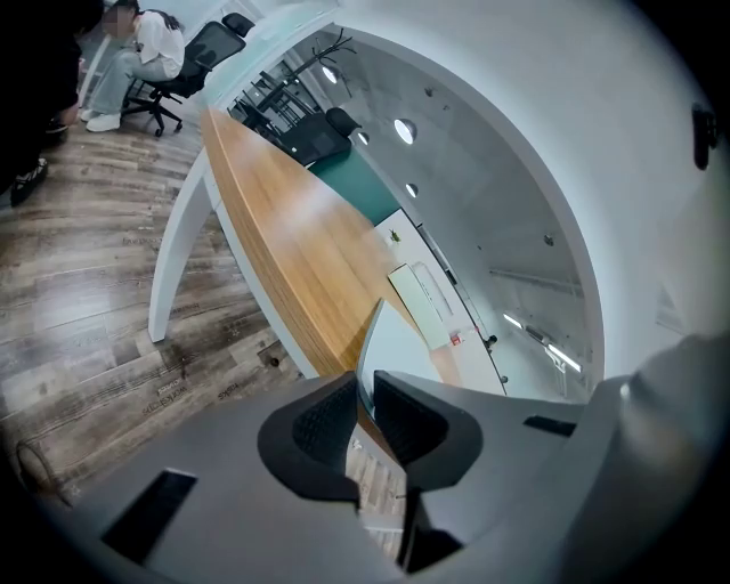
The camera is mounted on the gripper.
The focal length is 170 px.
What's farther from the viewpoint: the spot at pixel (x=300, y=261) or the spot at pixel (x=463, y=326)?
The spot at pixel (x=463, y=326) is the more distant one.
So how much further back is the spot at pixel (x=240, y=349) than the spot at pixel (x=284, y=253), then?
It's 567 mm deeper.
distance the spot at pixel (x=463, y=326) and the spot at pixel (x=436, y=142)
My estimate is 4705 mm.
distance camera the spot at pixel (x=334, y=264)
The spot at pixel (x=334, y=264) sits about 199 mm away.
